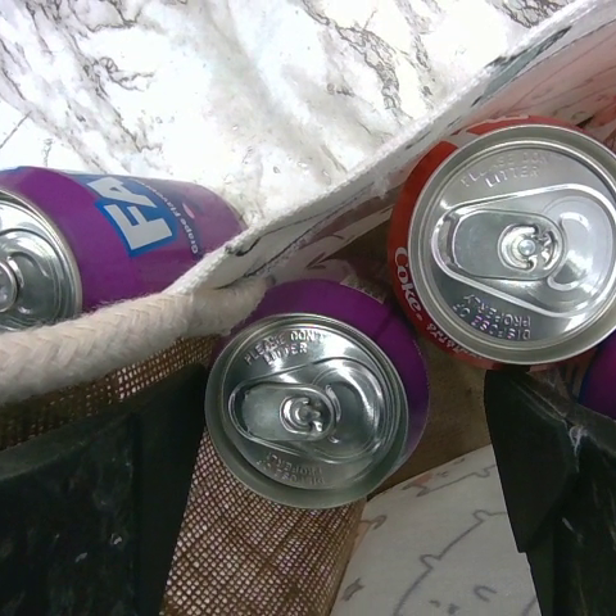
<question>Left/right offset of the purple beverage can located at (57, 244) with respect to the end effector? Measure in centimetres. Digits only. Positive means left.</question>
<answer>+7.6</answer>
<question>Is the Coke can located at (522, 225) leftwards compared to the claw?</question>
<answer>no</answer>
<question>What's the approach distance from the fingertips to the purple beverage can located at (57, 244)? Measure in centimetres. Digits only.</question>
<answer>1.9</answer>
